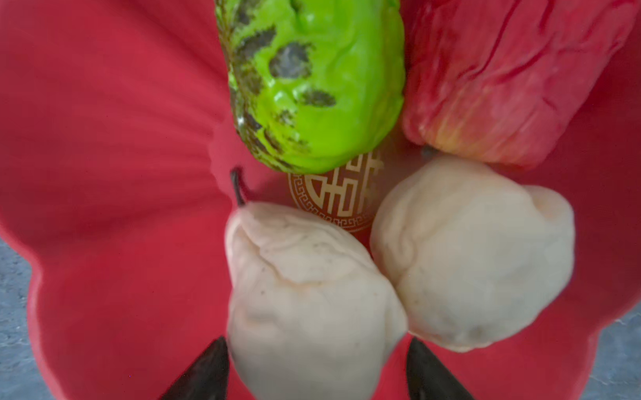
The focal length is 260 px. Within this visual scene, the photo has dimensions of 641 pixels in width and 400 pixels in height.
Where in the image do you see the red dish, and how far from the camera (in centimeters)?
[101,170], 10.4 centimeters

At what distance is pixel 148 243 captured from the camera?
0.369ft

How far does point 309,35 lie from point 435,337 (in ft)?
0.334

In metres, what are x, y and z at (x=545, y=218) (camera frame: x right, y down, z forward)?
(0.072, 0.006, 0.084)

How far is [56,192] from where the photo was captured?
0.307ft

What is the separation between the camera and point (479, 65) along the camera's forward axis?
80 millimetres

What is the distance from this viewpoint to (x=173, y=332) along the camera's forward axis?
0.376ft

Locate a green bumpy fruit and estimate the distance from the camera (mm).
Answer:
[314,67], 66 mm

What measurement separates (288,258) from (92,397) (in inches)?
3.39

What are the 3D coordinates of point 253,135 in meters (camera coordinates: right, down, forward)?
(-0.023, -0.020, 0.090)

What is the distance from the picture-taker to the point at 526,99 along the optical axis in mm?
80

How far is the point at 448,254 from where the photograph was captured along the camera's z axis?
0.087 metres

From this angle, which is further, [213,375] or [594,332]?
[594,332]

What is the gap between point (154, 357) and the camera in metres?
0.108

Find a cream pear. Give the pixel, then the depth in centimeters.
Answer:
(305, 300), 8.1 centimeters

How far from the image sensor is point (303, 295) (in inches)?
3.20

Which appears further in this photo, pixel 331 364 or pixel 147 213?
pixel 147 213

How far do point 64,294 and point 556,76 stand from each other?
0.172 m

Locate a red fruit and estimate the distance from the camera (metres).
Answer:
[510, 60], 0.077 metres

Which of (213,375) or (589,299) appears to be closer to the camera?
(213,375)

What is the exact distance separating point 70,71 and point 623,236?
8.71 inches
